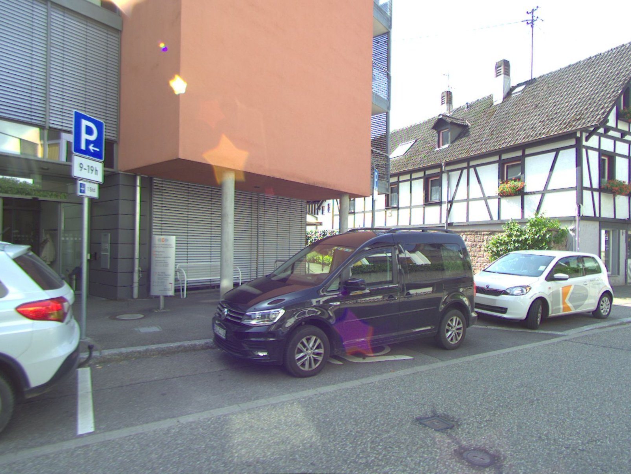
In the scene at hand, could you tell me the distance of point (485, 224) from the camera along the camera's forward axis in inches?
664

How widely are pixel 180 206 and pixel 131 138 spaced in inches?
93.0

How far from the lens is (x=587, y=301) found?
8674mm

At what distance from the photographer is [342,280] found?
4.97m

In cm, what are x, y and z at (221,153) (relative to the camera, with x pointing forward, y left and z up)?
(837, 205, 174)

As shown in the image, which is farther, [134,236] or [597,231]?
[597,231]

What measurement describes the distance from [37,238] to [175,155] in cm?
889

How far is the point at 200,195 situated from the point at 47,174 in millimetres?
3732

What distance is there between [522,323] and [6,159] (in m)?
11.1

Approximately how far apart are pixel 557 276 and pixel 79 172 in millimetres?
8847

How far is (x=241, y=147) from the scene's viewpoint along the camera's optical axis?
349 inches

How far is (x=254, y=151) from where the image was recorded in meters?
9.19

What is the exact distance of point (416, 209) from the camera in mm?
20298

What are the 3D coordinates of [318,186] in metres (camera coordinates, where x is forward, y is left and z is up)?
(11.46, -0.07, 1.43)

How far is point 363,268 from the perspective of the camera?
728cm

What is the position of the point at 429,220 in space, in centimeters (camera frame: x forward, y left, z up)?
(1949, -565, 77)

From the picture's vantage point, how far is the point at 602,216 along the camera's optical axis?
14.5 metres

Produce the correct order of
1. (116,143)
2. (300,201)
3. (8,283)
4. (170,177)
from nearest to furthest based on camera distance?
(8,283) → (116,143) → (170,177) → (300,201)

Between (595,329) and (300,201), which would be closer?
(595,329)

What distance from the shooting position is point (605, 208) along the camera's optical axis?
14.7m

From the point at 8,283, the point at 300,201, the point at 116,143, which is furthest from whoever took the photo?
the point at 300,201

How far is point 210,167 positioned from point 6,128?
13.1 ft

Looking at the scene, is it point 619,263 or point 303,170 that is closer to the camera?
point 303,170
